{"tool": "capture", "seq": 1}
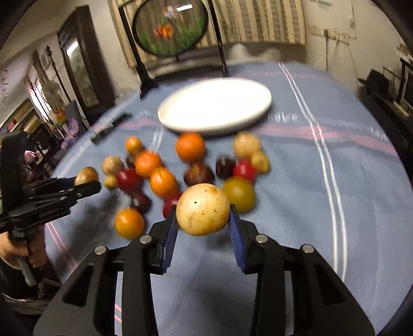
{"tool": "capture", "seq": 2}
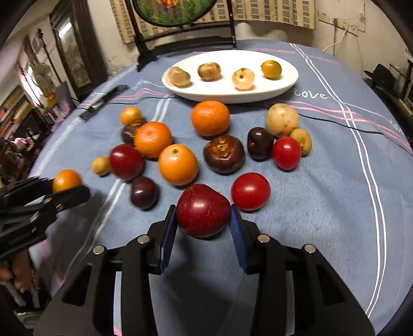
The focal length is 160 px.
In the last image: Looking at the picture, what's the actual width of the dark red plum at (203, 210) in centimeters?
About 3.8 cm
